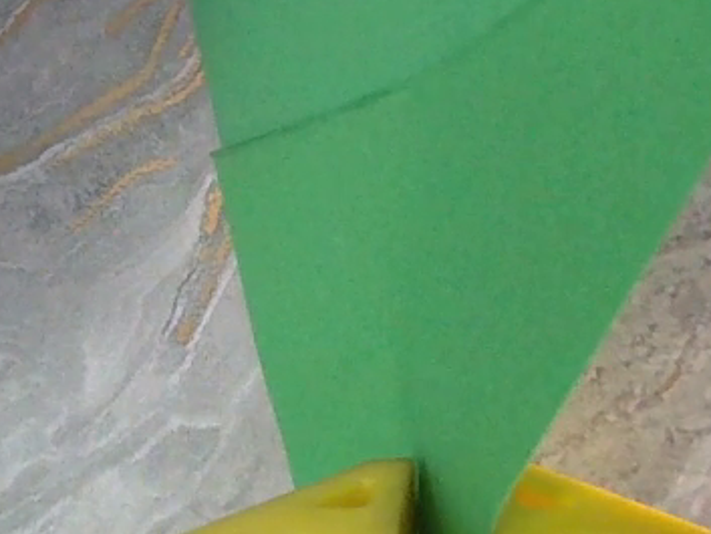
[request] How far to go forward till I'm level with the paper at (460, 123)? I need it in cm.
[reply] About 2.1 centimetres.
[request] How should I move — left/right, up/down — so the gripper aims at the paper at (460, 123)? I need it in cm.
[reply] 0.2 centimetres right, 3.9 centimetres up.
